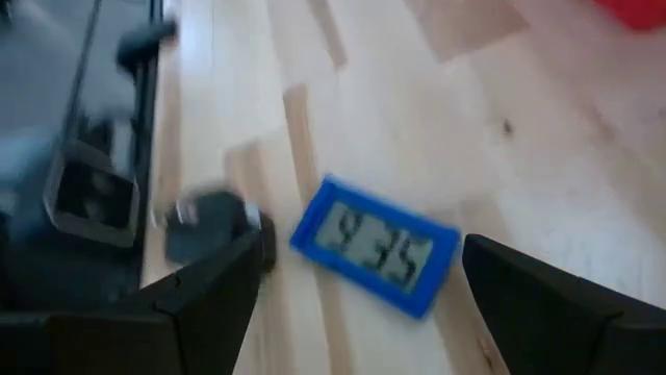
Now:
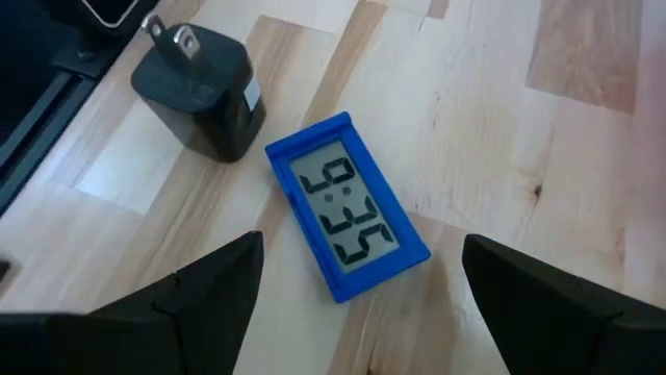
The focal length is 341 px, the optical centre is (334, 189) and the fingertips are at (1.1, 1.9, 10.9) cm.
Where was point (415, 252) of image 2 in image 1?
[449, 239]
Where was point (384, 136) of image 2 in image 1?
[366, 173]
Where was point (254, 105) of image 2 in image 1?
[260, 222]
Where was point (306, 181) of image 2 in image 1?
[334, 245]
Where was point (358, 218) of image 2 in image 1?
[390, 244]
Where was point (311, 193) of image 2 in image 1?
[344, 250]
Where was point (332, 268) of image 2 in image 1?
[397, 296]
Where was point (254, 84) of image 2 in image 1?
[250, 206]
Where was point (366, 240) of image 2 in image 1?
[407, 257]
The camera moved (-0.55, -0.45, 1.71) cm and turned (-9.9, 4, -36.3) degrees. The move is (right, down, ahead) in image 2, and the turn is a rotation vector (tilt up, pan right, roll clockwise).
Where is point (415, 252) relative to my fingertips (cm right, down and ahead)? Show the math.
In image 1: (449, 239)
Lens distortion: small
Without the rotation = (449, 239) rotated by (9.9, -4, 36.3) degrees = (390, 232)
Disparity in x = 390 - 415 = -25 px
Pixels from centre = 390 - 334 = 56 px
Depth = (focal length * move right - pixels from centre * move ahead) / disparity = (341 * (-0.55) - 56 * 1.71) / (-25) = (-187.55 - 95.76) / (-25) = -283.31 / (-25) = 11.3 cm
Right of the camera = (x - centre x) * depth / focal length = (415 - 334) * 11.3 / 341 = 2.7 cm
Down from the camera = (y - centre y) * depth / focal length = (252 - 189) * 11.3 / 341 = 2.1 cm
Offset = (right, down, depth) - fingertips = (2.7, 2.1, 11.3) - (1.1, 1.9, 10.9) = (1.6, 0.2, 0.4) cm
Is that point where the fingertips would close? yes
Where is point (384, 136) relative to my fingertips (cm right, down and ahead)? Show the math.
In image 1: (366, 173)
Lens distortion: small
Without the rotation = (366, 173) rotated by (9.9, -4, 36.3) degrees = (366, 132)
Disparity in x = 366 - 384 = -18 px
Pixels from centre = 366 - 334 = 32 px
Depth = (focal length * move right - pixels from centre * move ahead) / disparity = (341 * (-0.55) - 32 * 1.71) / (-18) = (-187.55 - 54.72) / (-18) = -242.27 / (-18) = 13.5 cm
Right of the camera = (x - centre x) * depth / focal length = (384 - 334) * 13.5 / 341 = 2.0 cm
Down from the camera = (y - centre y) * depth / focal length = (136 - 189) * 13.5 / 341 = -2.1 cm
Offset = (right, down, depth) - fingertips = (2.0, -2.1, 13.5) - (1.1, 1.9, 10.9) = (0.9, -4.0, 2.6) cm
Is that point where the fingertips would close? no
